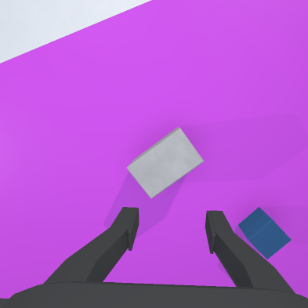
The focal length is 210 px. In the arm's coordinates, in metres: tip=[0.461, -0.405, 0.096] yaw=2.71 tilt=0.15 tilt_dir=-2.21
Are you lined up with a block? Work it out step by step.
Block: pixel (165, 163)
Where the gripper would land: (171, 177)
Offset right in the image ≈ -0.008 m
Offset up in the image ≈ 0.016 m
Image right, in the arm's axes = (cos(yaw), sin(yaw)) = (cos(2.71), sin(2.71)) = (-0.908, 0.418)
Image up, in the arm's axes = (-sin(yaw), cos(yaw)) = (-0.418, -0.908)
Move = offset right × image right + offset up × image up = -0.008 × (-0.908, 0.418) + 0.016 × (-0.418, -0.908) = (0.001, -0.018) m
Target = tip + move = (0.461, -0.405) + (0.001, -0.018) = (0.462, -0.423) m
Length of the move = √(0.001² + (-0.018)²) = 0.018 m
Lined up (within 0.02 m)? 0.018 < 0.02, so yes
